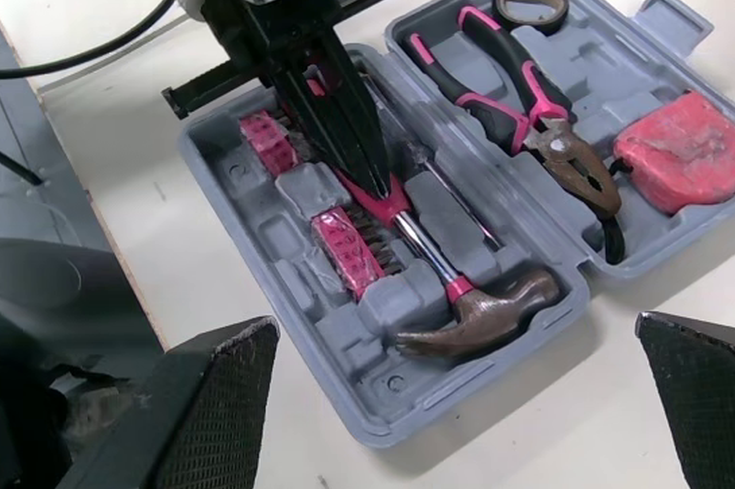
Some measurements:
If a spotlight crossed the photo starting at the left edge, would it light the tape measure after or before lighting the centre?
Options: before | after
=> after
If fog creeps into the image from the top edge, which of the tape roll or the tape measure is swallowed first?
Options: the tape roll | the tape measure
=> the tape roll
After turning the image 90 degrees counterclockwise, is the tape measure below or above the tape roll?
Options: below | above
=> above
A scan reads the image's pixels row by row starting from the bottom. Which does it reach first, the tape measure or the tape roll?
Options: the tape measure | the tape roll
=> the tape measure
If I push the tape roll from its left side, will it move away from the centre or toward the centre of the photo?
Options: toward the centre | away from the centre
=> away from the centre
